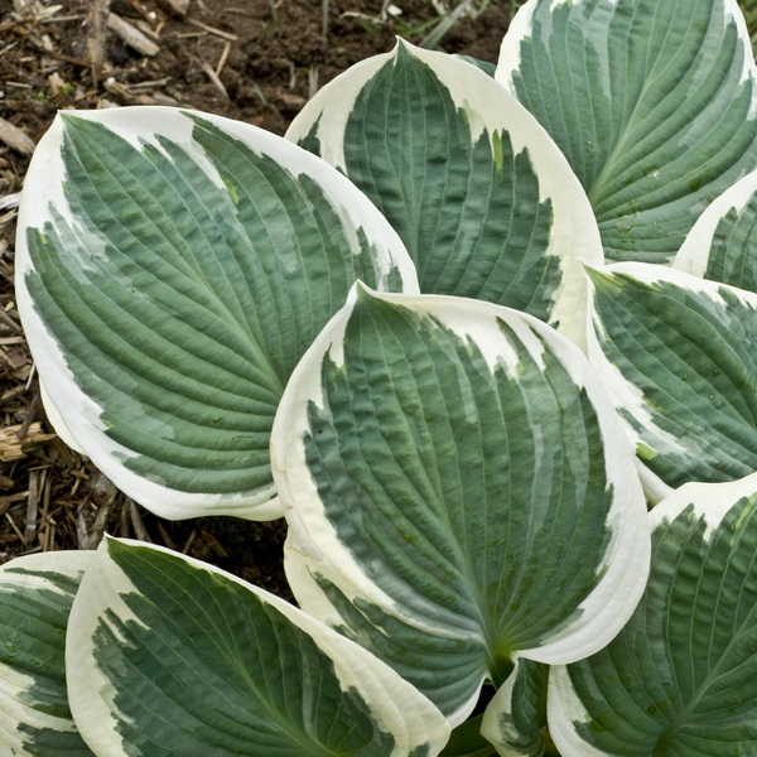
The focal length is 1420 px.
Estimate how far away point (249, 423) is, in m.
0.673
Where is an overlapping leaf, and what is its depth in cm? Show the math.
Position in the image: (457, 491)
Edge pixels: (347, 305), (555, 657)
Size in the image = sqrt((555 - 347)^2 + (657 - 305)^2) = 409 px
True size ≈ 17.5 cm
Depth = focal length * true size / size in the image = 1420 * 17.5 / 409 = 60.8 cm
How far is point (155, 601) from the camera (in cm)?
60.6
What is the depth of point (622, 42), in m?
0.777
